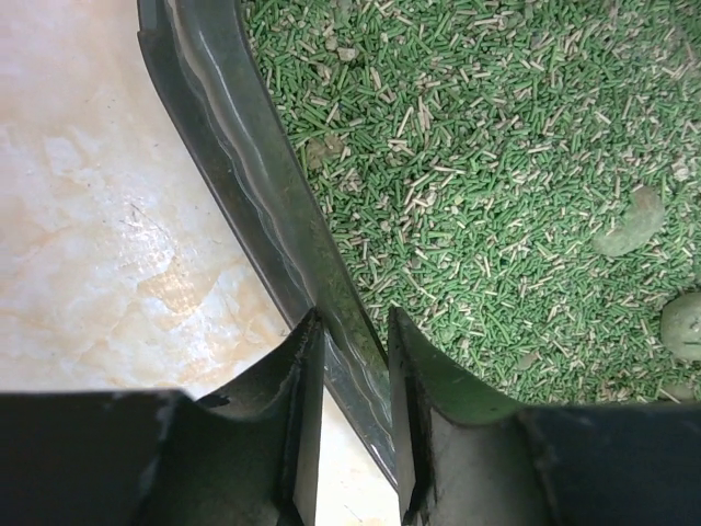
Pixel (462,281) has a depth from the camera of 0.195 m.
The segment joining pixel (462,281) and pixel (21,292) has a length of 0.216 m.
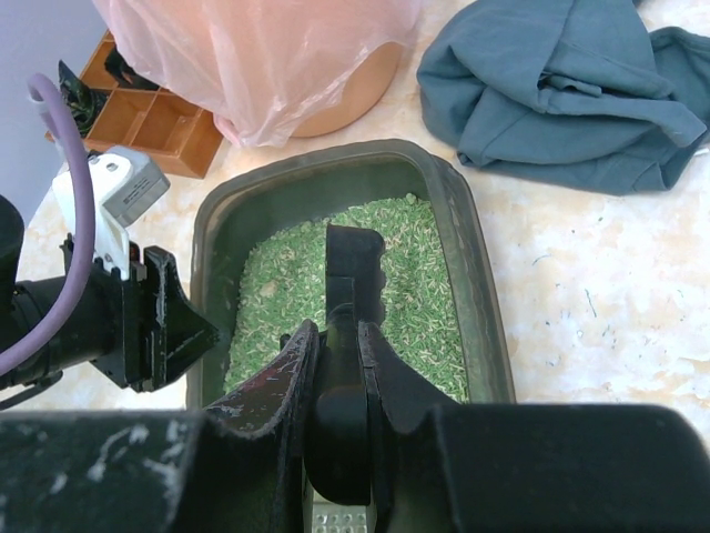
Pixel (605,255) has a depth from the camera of 0.372 m.
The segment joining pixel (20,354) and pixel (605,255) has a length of 0.416 m.
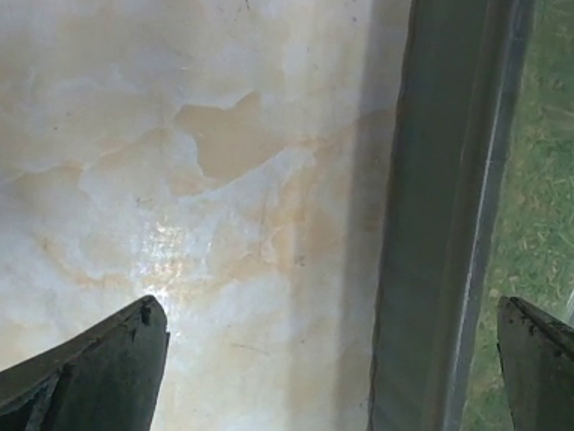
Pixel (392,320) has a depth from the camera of 0.252 m.
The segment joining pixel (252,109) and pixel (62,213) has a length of 0.070 m.
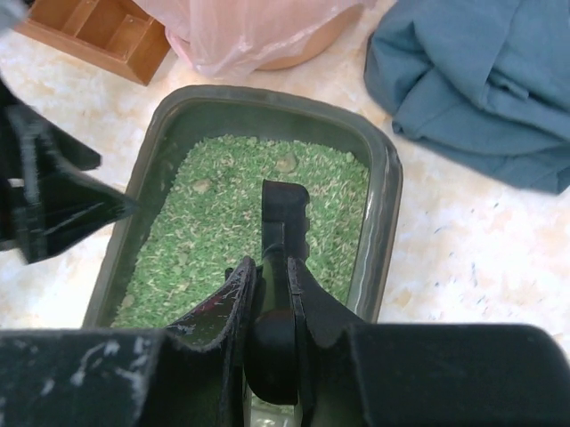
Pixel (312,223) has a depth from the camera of 0.369 m.
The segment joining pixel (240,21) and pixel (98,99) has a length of 0.276 m.
